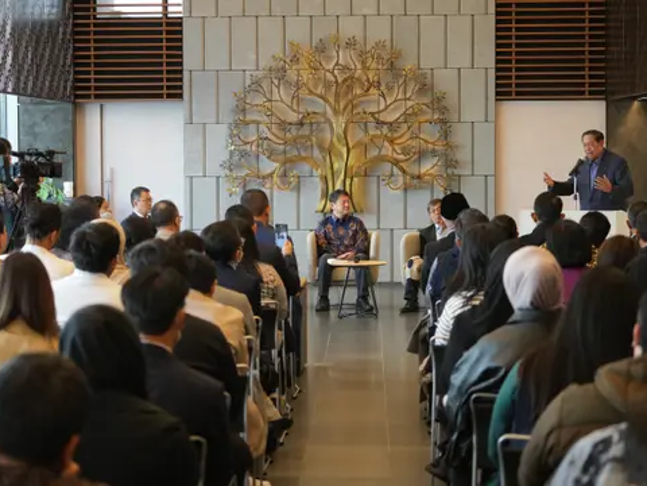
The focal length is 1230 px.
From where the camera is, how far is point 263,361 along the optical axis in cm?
663

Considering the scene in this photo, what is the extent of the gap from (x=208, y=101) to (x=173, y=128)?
0.81 meters

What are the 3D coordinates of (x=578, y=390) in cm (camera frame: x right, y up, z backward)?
(64, -37, -312)

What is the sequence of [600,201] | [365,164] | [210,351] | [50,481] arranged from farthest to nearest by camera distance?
[365,164] > [600,201] > [210,351] > [50,481]

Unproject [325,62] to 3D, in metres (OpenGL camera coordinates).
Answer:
(0.02, 2.15, -14.73)

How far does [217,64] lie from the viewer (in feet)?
48.5

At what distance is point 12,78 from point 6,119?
142 cm

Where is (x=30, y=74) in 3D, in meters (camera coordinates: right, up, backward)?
(-3.24, 1.86, -13.51)

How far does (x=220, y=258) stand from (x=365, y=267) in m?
5.57

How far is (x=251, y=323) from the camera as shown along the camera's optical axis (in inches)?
228

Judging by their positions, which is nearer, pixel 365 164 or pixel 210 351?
pixel 210 351

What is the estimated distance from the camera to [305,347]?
365 inches

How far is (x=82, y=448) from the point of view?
2.88 meters

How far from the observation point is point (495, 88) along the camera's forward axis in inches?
587

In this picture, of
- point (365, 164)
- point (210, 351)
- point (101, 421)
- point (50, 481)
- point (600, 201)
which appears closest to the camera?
point (50, 481)

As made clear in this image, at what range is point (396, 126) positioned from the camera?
48.1 ft

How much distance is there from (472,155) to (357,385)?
22.5ft

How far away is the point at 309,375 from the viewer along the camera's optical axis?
8.80m

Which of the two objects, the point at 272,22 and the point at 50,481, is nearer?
the point at 50,481

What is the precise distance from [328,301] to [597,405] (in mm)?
9102

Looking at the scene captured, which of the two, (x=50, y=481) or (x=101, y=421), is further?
(x=101, y=421)

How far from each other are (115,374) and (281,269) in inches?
201

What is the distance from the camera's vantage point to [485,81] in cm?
1480
